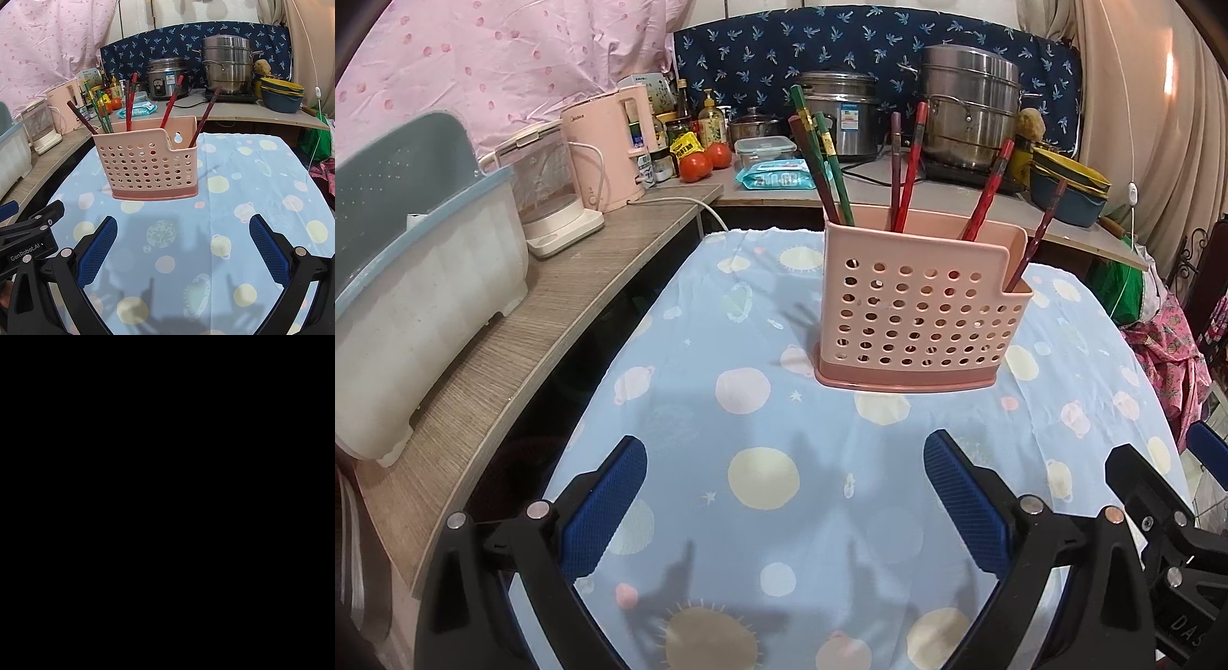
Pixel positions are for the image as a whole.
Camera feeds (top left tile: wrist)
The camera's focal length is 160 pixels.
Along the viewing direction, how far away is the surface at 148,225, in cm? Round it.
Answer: Roughly 28 centimeters from the viewpoint.
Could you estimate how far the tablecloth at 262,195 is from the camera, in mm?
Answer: Roughly 286 millimeters from the viewpoint.
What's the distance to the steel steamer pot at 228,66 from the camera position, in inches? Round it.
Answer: Somewhere near 25 inches.
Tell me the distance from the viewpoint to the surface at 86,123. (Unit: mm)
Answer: The camera is 256 millimeters from the surface at 86,123.
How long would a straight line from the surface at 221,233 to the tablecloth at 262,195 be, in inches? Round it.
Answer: Somewhere around 5 inches.
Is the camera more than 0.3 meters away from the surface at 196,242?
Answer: nope
